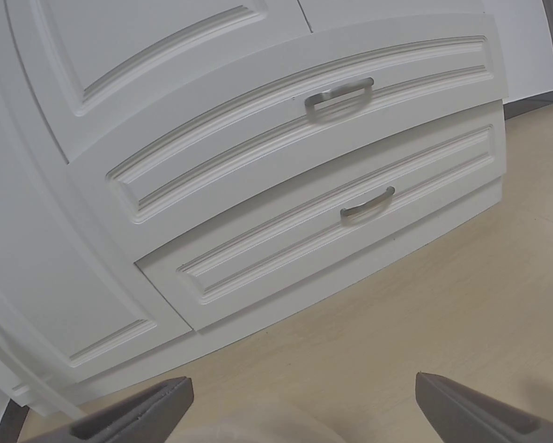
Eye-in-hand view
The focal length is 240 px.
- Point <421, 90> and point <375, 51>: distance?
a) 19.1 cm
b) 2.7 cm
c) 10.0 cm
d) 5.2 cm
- c) 10.0 cm
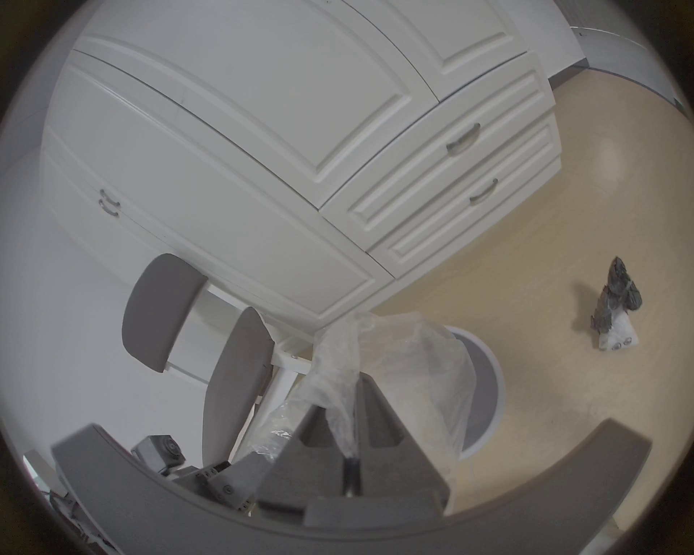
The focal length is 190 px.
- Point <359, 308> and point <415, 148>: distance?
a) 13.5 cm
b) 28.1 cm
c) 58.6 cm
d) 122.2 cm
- c) 58.6 cm
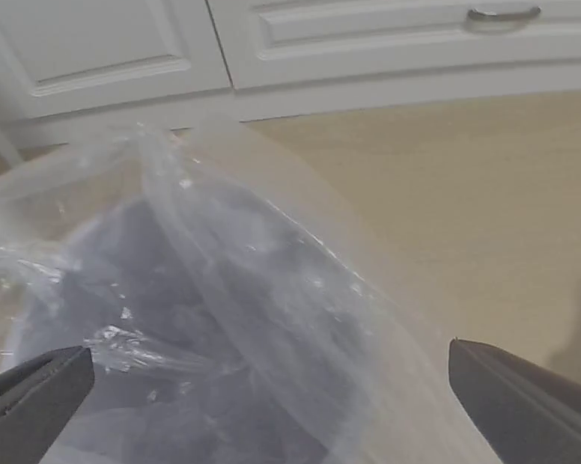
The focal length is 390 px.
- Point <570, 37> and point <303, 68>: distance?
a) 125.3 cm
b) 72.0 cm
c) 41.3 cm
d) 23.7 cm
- c) 41.3 cm
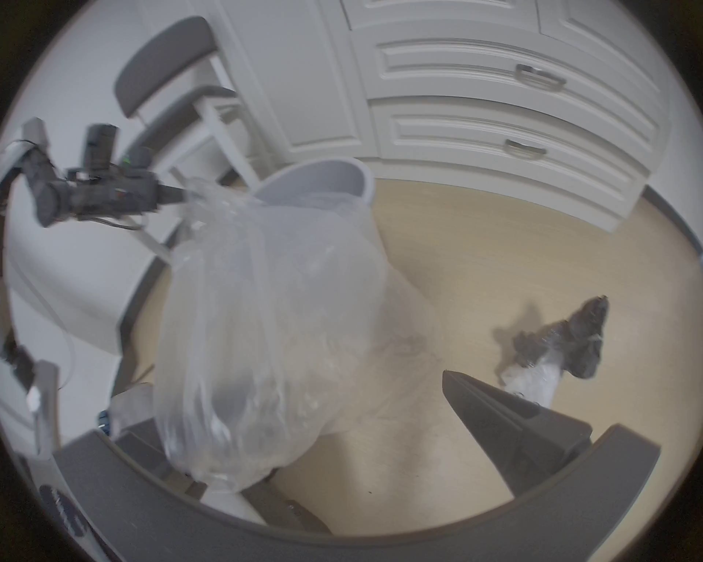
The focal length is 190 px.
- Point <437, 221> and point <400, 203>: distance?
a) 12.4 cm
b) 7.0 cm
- a) 12.4 cm
